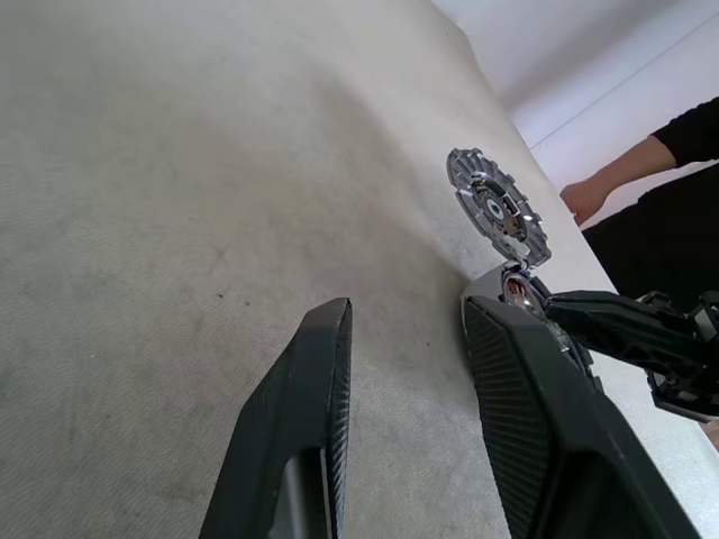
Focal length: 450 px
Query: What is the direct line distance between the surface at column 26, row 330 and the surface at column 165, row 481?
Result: Around 4.4cm.
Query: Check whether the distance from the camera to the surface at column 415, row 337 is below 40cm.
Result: Yes.
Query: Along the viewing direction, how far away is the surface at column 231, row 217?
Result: Around 15.2cm.
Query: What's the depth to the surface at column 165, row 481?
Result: Around 9.5cm.
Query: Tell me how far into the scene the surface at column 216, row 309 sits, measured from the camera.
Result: Around 12.9cm.
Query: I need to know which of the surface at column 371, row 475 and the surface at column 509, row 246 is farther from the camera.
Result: The surface at column 509, row 246.
